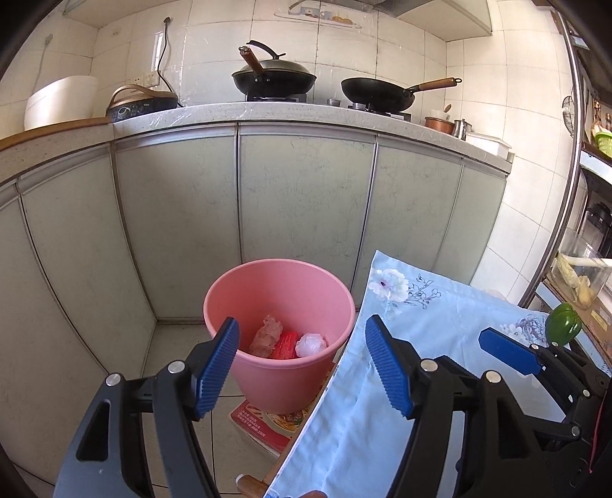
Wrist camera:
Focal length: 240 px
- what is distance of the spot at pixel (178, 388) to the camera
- In camera coordinates, the spot at pixel (178, 388) has a depth of 6.5cm.
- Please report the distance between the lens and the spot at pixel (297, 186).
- The z-distance from the camera to the spot at pixel (297, 186) is 64.1cm.
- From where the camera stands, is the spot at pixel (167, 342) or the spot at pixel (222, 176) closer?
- Looking at the spot at pixel (167, 342) and the spot at pixel (222, 176), the camera sits closer to the spot at pixel (222, 176).
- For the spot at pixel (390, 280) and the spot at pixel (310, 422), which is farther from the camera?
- Comparing the spot at pixel (390, 280) with the spot at pixel (310, 422), the object at greater depth is the spot at pixel (390, 280).
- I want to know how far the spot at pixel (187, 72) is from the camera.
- From the viewpoint of this photo, the spot at pixel (187, 72) is 75.4cm away.
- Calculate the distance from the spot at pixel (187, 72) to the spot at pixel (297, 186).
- The distance of the spot at pixel (187, 72) from the spot at pixel (297, 186) is about 88.0cm.
